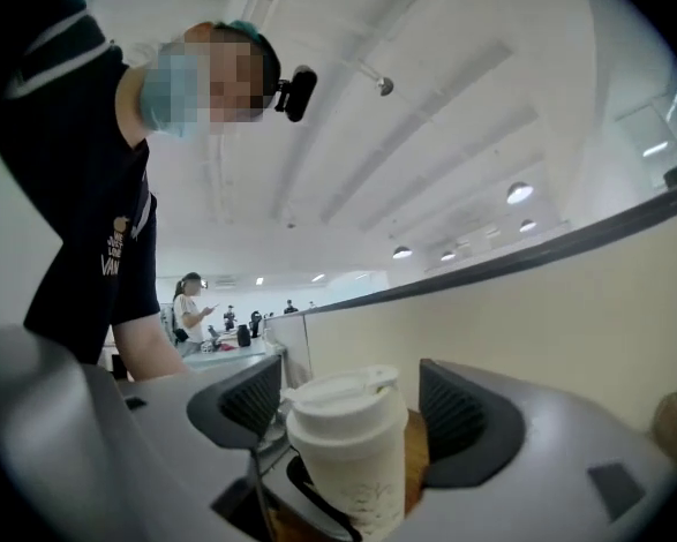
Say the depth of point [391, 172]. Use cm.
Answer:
Point [391, 172] sits about 334.0 centimeters away.
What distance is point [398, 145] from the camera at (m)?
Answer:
Somewhere near 2.637 meters.
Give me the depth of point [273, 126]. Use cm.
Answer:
Roughly 209.7 centimeters from the viewpoint.
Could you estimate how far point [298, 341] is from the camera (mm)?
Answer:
Approximately 994 millimeters.
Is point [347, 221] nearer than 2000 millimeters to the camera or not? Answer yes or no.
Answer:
No
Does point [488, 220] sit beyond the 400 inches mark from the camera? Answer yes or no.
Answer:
No
